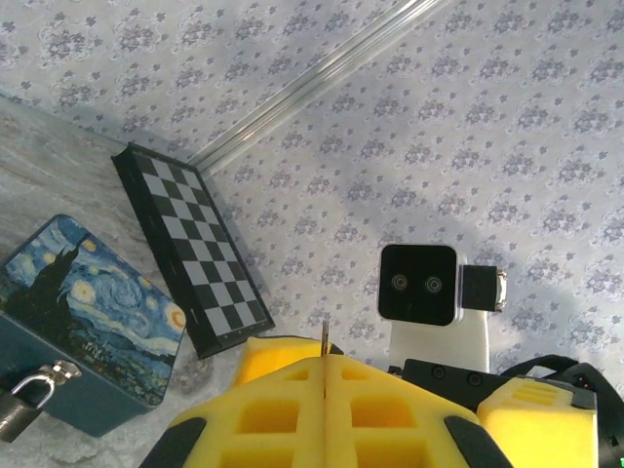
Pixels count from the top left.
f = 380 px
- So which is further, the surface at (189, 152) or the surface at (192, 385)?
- the surface at (189, 152)
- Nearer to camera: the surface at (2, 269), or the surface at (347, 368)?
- the surface at (347, 368)
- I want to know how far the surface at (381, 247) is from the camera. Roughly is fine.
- 73 cm
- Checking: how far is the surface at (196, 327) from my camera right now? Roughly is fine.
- 54 cm
